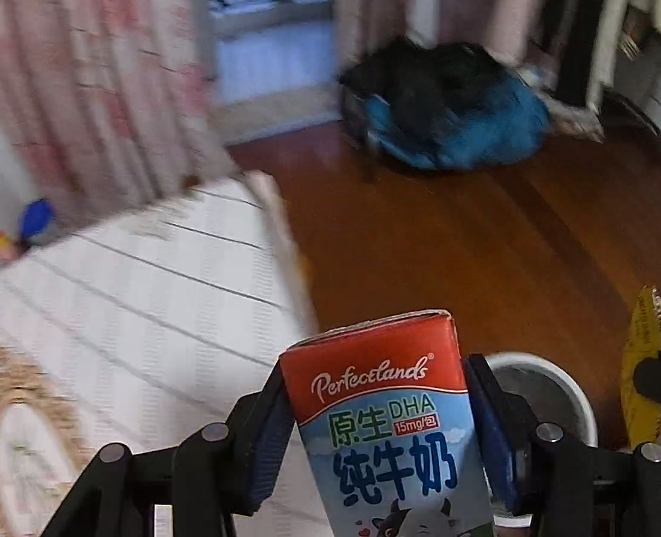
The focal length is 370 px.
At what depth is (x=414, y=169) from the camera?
1.084 m

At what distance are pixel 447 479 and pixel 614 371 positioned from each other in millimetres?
919

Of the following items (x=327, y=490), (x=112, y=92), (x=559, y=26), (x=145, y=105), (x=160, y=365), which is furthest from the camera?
(x=559, y=26)

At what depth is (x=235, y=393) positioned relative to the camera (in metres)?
0.301

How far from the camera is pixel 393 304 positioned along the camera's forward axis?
835mm

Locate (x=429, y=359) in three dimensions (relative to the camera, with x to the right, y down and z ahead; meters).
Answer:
(0.025, 0.024, 0.090)

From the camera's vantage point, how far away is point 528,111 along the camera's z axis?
3.044ft

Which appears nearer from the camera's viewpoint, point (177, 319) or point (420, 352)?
point (420, 352)

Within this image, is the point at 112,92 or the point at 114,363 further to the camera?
the point at 112,92

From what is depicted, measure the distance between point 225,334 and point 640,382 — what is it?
1.061ft

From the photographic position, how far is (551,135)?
3.971 ft

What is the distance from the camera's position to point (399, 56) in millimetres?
934

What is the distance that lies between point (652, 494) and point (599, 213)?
1.262 meters

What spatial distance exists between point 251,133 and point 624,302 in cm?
131.7

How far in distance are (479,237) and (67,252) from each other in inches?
36.33

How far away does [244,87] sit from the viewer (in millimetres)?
1482

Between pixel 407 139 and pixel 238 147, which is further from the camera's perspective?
pixel 238 147

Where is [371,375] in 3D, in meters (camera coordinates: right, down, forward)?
(0.010, 0.027, 0.091)

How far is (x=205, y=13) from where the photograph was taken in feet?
4.047

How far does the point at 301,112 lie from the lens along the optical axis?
1.295m

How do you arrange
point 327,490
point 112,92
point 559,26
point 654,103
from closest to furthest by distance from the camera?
1. point 327,490
2. point 112,92
3. point 559,26
4. point 654,103

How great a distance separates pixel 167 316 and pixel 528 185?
1.108m

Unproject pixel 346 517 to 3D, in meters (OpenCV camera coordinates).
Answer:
(0.002, 0.069, 0.086)
